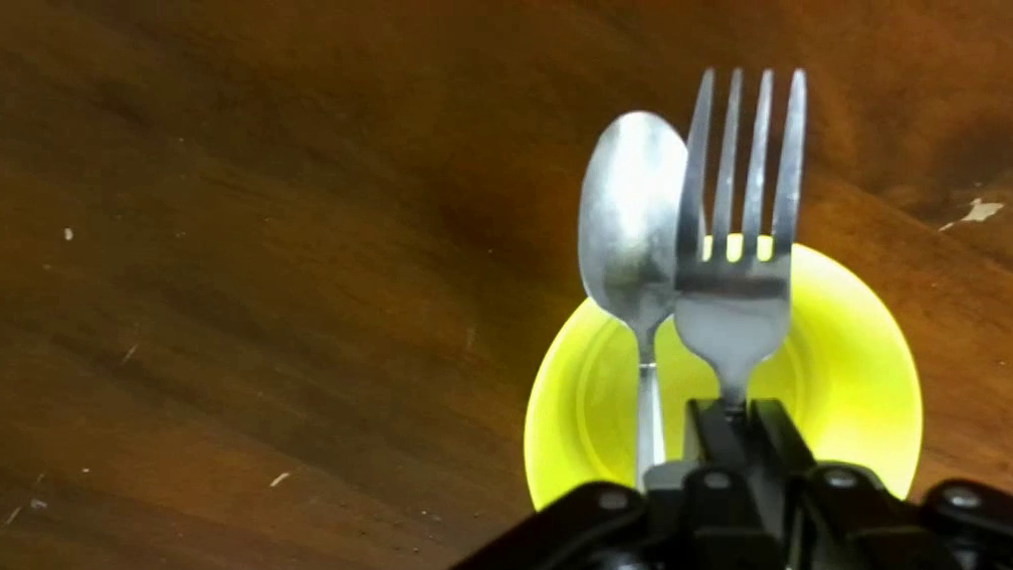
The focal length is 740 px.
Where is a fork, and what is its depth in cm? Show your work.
Position in the image: (732, 264)
Endpoints: (676, 233), (791, 242)
Apparent span = √((791 - 676)² + (242 - 233)²) = 115 px
Physical span ≈ 2.7 cm
Depth = focal length · physical span / apparent span = 740 · 2.7 / 115 = 17.4 cm
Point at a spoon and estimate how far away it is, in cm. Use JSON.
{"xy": [633, 179], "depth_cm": 18.0}
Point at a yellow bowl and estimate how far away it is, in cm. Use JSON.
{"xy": [838, 373], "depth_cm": 26.2}
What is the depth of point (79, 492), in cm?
24.4
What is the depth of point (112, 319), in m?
0.23
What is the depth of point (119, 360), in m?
0.24
